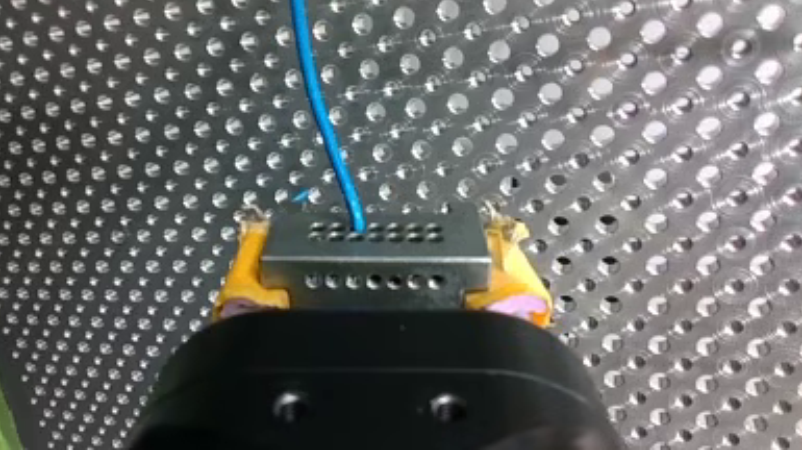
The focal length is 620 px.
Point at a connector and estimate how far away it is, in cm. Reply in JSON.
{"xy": [378, 242], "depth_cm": 12.1}
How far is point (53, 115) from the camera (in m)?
0.369
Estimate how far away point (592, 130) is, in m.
0.266
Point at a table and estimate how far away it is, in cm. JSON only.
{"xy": [609, 107], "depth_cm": 26.0}
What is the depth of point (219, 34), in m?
0.311
